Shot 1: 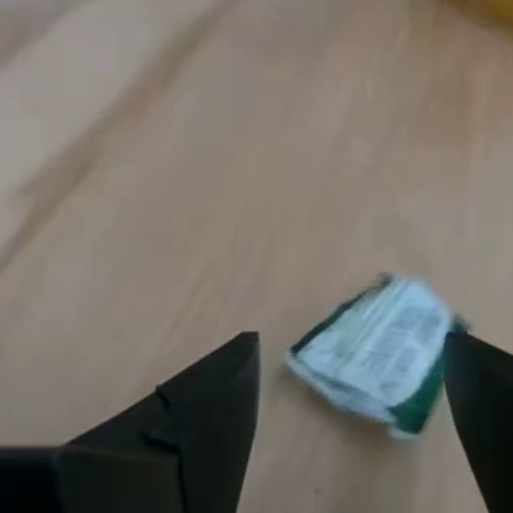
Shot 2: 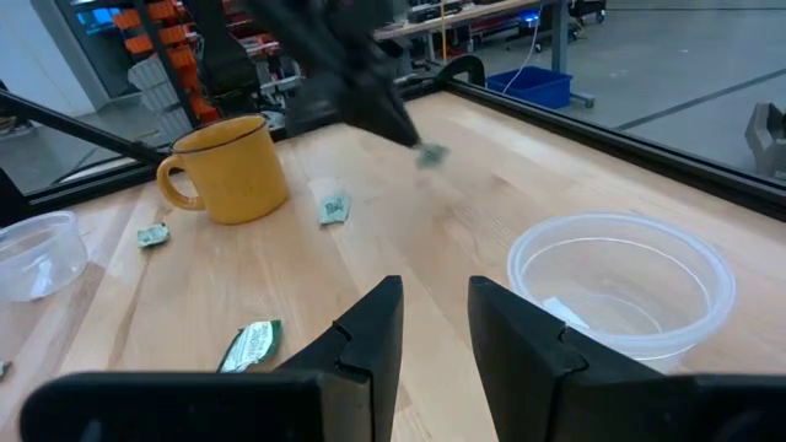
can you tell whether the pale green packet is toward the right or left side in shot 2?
left
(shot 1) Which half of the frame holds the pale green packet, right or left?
right
